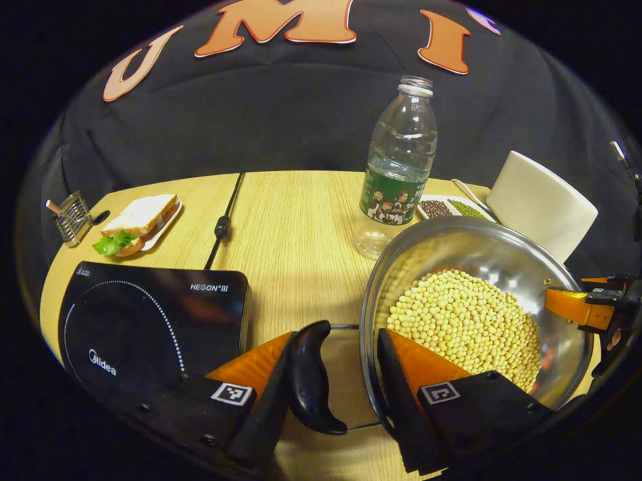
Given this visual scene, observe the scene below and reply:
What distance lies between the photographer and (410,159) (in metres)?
0.157

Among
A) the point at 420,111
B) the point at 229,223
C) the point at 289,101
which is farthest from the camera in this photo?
the point at 289,101

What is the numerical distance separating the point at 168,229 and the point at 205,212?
72 millimetres

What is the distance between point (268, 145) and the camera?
16.56 inches

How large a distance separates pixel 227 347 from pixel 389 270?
0.131 metres

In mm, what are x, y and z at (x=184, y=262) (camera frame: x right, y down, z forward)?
(-173, 31, 229)

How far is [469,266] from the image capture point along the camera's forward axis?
19.8 cm

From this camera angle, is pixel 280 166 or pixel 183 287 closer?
pixel 183 287

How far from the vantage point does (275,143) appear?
419 mm

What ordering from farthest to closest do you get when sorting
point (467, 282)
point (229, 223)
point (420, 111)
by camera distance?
point (229, 223) > point (467, 282) > point (420, 111)

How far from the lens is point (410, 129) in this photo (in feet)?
0.470

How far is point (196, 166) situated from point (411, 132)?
0.493m

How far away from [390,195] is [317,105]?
1.072 ft

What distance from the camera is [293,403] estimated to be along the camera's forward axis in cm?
7.5

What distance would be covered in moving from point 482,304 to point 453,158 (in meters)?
0.393

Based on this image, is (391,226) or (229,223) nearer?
(391,226)

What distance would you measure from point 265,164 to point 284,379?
477mm

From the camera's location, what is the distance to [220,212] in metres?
0.314

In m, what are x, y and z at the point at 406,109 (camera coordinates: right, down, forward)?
(0.068, -0.123, 0.134)

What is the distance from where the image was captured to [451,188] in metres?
0.408

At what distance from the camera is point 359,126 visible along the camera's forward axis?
388 mm

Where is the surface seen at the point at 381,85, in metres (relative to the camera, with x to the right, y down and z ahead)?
(0.114, -0.354, 0.305)

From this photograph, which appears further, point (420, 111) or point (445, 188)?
point (445, 188)
